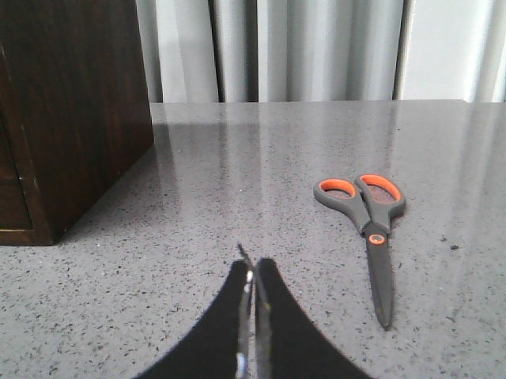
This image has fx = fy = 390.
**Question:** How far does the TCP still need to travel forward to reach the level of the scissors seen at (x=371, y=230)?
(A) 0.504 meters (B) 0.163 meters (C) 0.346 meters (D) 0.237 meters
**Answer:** B

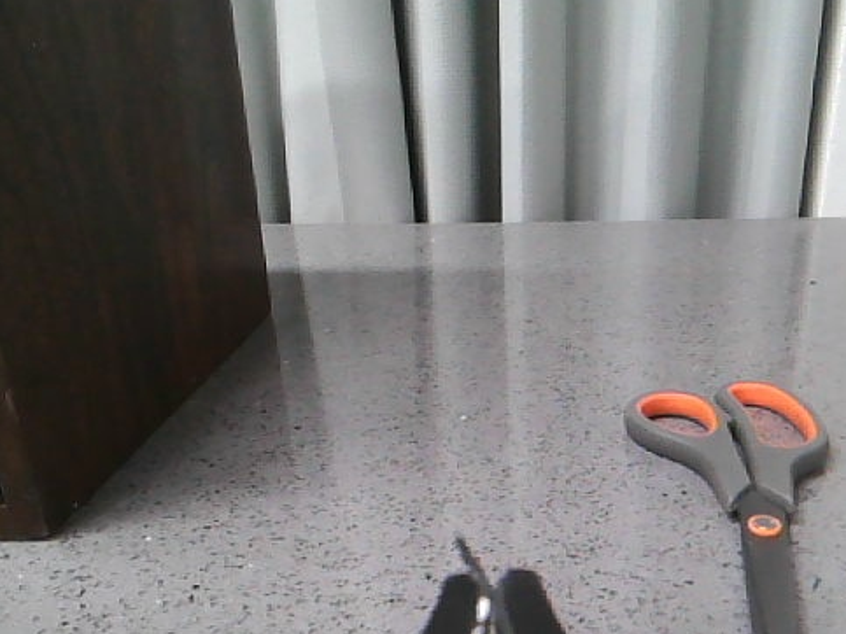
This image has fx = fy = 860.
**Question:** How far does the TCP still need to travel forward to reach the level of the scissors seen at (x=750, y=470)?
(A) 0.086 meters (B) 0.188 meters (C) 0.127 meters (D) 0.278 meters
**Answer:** B

